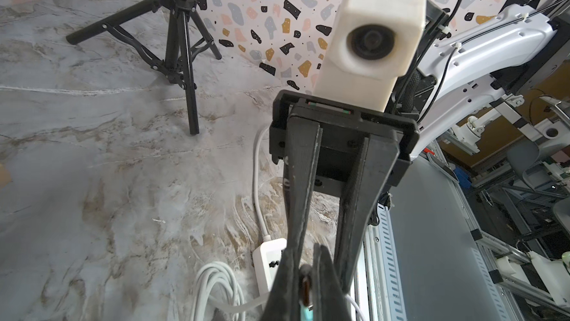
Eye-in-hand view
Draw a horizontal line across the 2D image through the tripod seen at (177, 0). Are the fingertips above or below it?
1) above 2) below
2
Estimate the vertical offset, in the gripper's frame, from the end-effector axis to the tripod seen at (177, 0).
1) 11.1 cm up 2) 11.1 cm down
1
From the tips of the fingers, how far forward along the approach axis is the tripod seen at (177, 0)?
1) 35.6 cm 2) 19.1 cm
1
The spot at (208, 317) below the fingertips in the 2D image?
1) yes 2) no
1
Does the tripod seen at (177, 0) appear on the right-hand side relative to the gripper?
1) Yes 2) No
2
